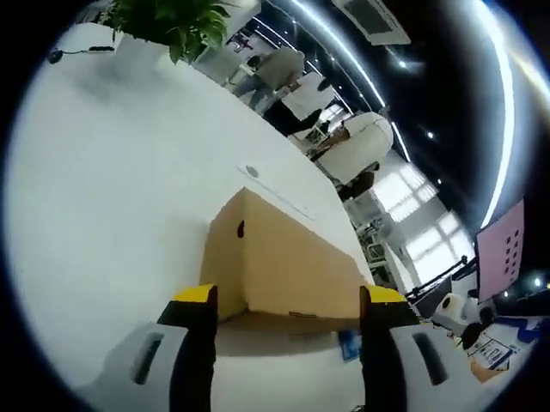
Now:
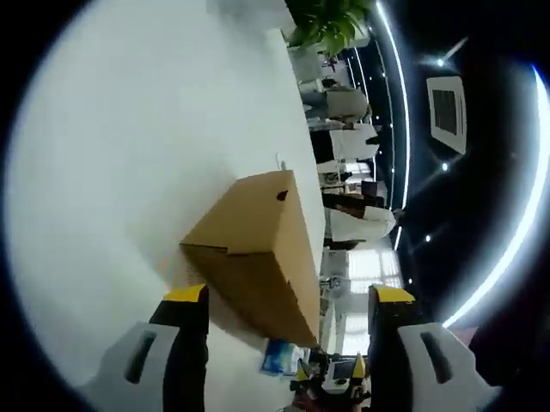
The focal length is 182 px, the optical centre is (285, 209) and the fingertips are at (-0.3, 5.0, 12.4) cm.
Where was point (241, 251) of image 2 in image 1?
[235, 312]
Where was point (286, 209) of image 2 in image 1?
[247, 243]
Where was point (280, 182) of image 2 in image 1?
[237, 212]
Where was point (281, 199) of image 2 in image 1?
[241, 235]
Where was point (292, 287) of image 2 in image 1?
[298, 312]
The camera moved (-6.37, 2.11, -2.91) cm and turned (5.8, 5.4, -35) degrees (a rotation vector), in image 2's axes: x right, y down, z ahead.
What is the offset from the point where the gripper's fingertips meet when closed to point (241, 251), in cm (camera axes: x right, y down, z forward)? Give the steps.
In image 1: (235, 312)
Lens distortion: too large to triangulate
Depth by eye ≈ 13.7 cm
Right of the camera ≈ -3.5 cm
Down from the camera ≈ 3.3 cm
Offset = (right, down, depth) - fingertips = (-3.5, 3.3, 13.7) - (-0.3, 5.0, 12.4) = (-3.2, -1.7, 1.3) cm
Would closing now pinch that exact spot? maybe
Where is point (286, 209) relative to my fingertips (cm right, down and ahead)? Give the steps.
In image 1: (247, 243)
Lens distortion: small
Without the rotation = (247, 243) rotated by (-5.8, -5.4, 35) degrees = (210, 228)
Disparity in x = 210 - 286 = -76 px
Pixels from centre = 210 - 285 = -75 px
Depth = (focal length × move right - pixels from centre × move ahead) / disparity = (182 × (-6.37) - (-75) × (-2.91)) / (-76) = (-1159.34 - 218.25) / (-76) = -1377.59 / (-76) = 18.1 cm
Right of the camera = (x - centre x) × depth / focal length = (286 - 285) × 18.1 / 182 = 0.1 cm
Down from the camera = (y - centre y) × depth / focal length = (209 - 209) × 18.1 / 182 = 0.0 cm
Offset = (right, down, depth) - fingertips = (0.1, 0.0, 18.1) - (-0.3, 5.0, 12.4) = (0.4, -5.0, 5.7) cm
Would closing now pinch that exact spot? no
